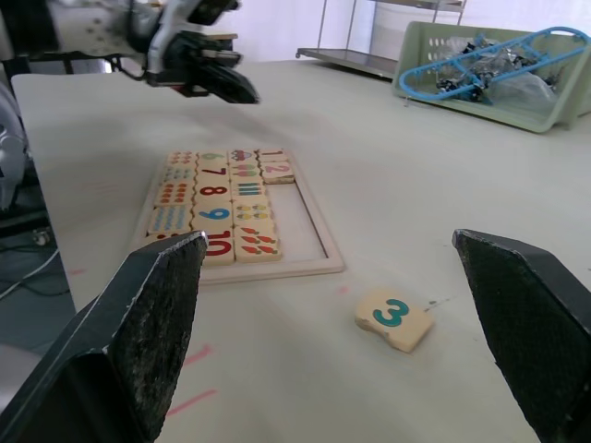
Prompt: How much distance separates the camera from the spot at <388, 361>?
Response: 169 mm

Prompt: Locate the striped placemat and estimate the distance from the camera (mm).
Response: no striped placemat visible

Prompt: Let me know the depth of the spot at <429, 389>.
Response: 157 mm

Prompt: Where in the image do you see a green bin, and how far from the camera (in mm)?
Response: <494, 75>, 563 mm

